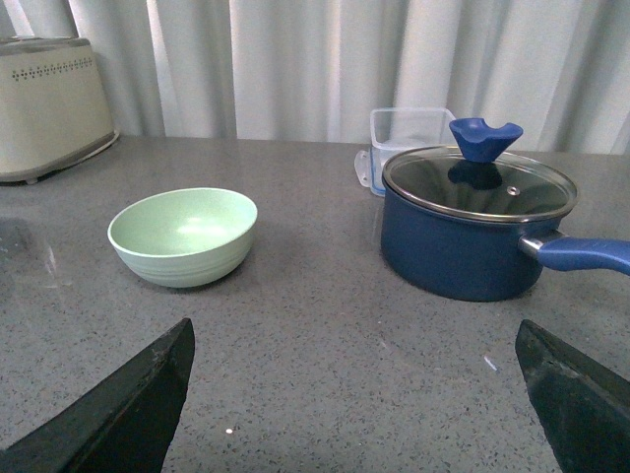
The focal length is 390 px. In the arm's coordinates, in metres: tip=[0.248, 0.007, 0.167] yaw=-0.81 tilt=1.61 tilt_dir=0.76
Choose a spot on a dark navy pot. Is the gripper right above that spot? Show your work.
Dark navy pot: pixel (476, 226)
Where the gripper would land: below the picture
Gap right in the picture: about 0.116 m
Gap up in the picture: about 0.199 m
Picture right, in the arm's axes = (cos(yaw), sin(yaw)) = (cos(-0.81), sin(-0.81)) = (0.689, -0.724)
Picture up, in the arm's axes = (-sin(yaw), cos(yaw)) = (0.724, 0.689)
Move = gap right * picture right + gap up * picture up = 0.116 * (0.689, -0.724) + 0.199 * (0.724, 0.689) = (0.224, 0.053) m
Goal = tip + move = (0.248, 0.007) + (0.224, 0.053) = (0.472, 0.060) m
Distance to move = sqrt(0.224^2 + 0.053^2) = 0.230 m
Lined up (within 0.02 m)? 0.230 >= 0.02, so no
